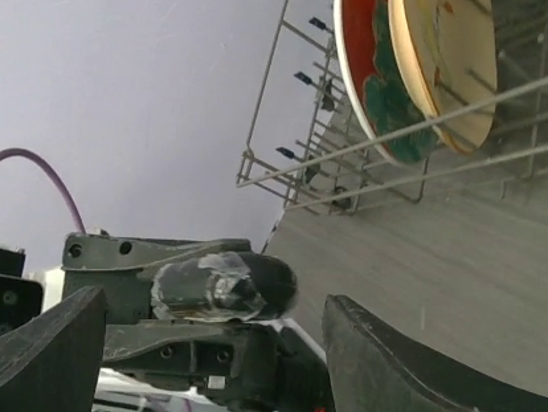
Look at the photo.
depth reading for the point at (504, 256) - 47 centimeters
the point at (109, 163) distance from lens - 72 centimeters
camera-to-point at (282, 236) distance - 77 centimeters
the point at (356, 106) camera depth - 41 centimeters
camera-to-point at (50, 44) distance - 64 centimeters
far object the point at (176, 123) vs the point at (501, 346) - The point at (176, 123)
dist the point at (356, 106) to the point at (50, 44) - 44 centimeters
